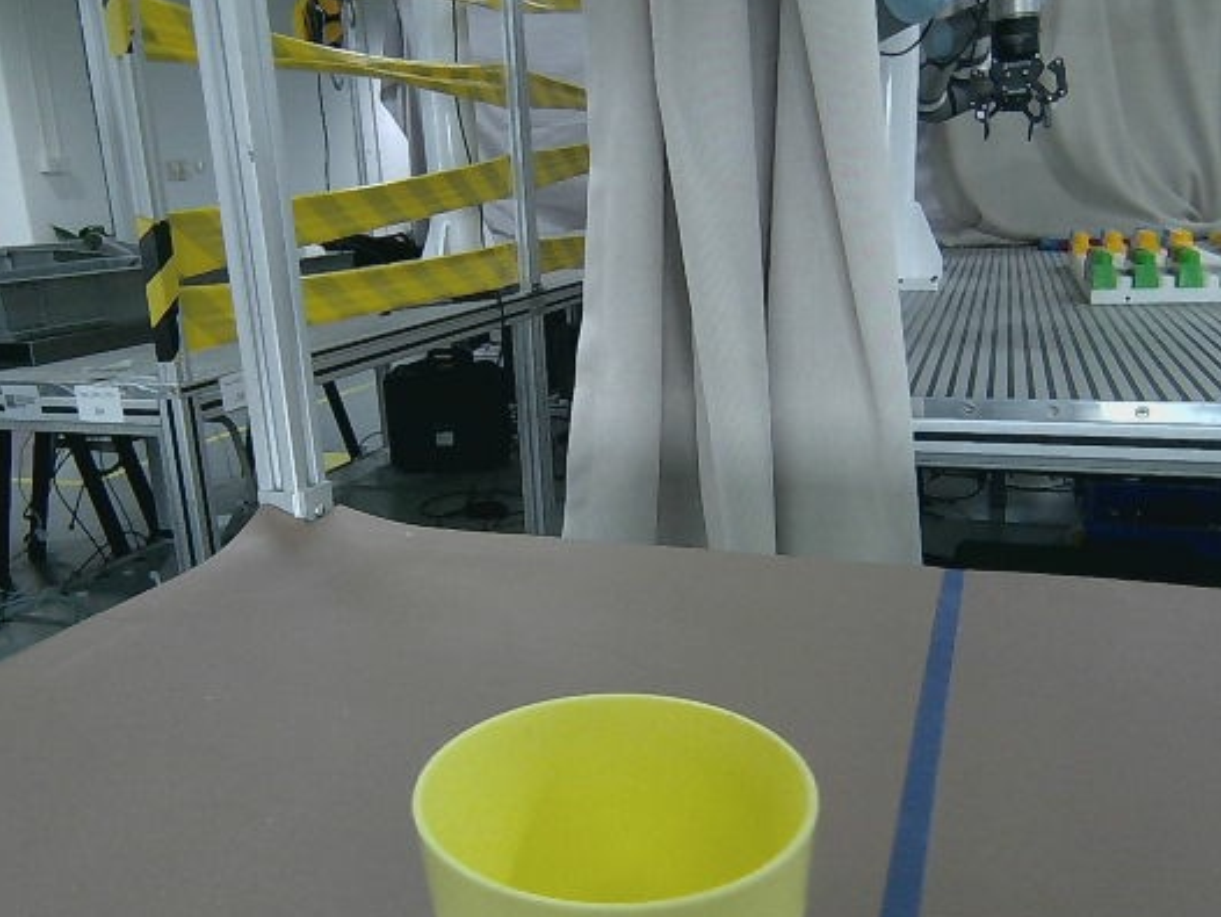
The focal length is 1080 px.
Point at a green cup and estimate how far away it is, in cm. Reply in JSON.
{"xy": [616, 839], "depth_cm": 24.2}
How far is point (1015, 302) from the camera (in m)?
1.832
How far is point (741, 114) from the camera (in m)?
1.009
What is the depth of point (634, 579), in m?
0.560
